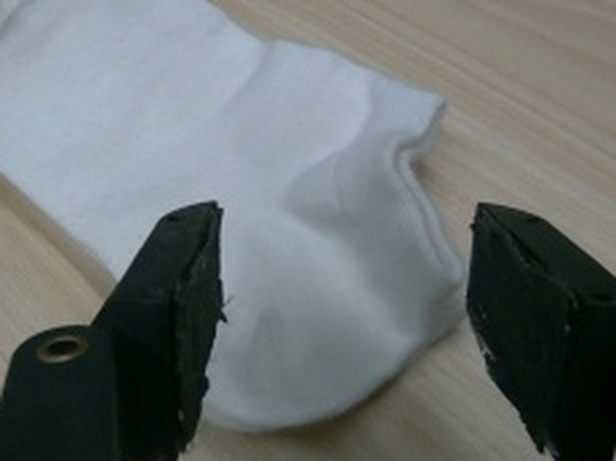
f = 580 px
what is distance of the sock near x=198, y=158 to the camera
~15.0 cm
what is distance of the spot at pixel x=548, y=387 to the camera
~7.1 cm
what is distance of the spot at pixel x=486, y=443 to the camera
~12.4 cm
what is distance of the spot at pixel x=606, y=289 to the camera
~6.9 cm
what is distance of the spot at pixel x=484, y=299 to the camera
~8.7 cm
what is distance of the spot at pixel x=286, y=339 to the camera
~12.9 cm
